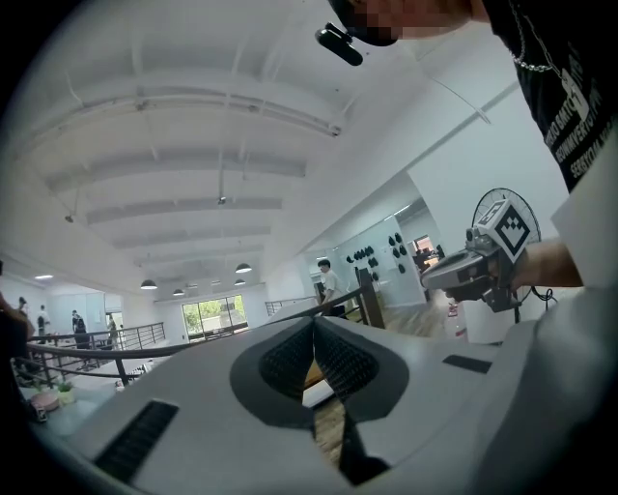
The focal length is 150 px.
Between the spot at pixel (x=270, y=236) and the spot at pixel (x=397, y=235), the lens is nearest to the spot at pixel (x=397, y=235).
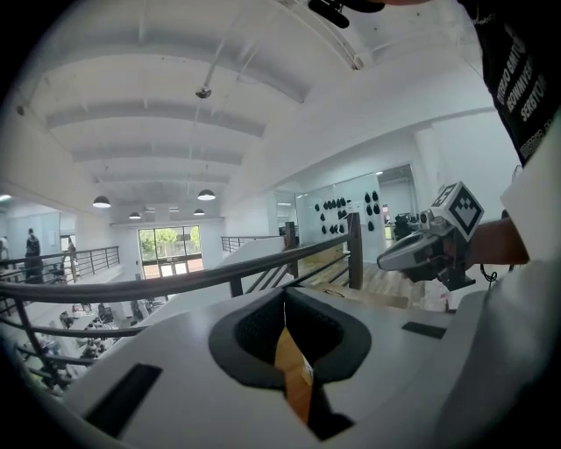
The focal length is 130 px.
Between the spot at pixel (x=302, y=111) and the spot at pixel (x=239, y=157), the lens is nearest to the spot at pixel (x=302, y=111).
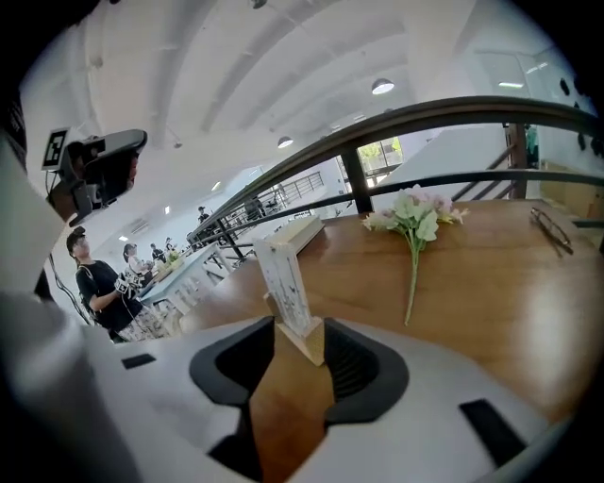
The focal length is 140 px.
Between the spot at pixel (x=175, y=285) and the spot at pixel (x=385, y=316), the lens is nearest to the spot at pixel (x=385, y=316).
